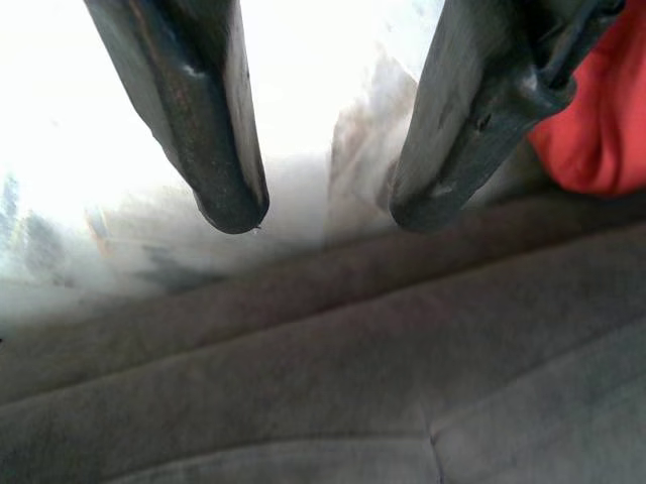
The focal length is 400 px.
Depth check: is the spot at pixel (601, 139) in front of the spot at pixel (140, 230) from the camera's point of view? yes
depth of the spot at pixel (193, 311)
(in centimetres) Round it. 50
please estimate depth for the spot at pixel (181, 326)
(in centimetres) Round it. 47
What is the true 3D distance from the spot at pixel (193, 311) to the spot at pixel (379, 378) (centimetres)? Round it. 27
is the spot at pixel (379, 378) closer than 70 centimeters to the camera yes
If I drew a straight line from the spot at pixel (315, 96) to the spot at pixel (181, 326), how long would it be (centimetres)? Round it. 34
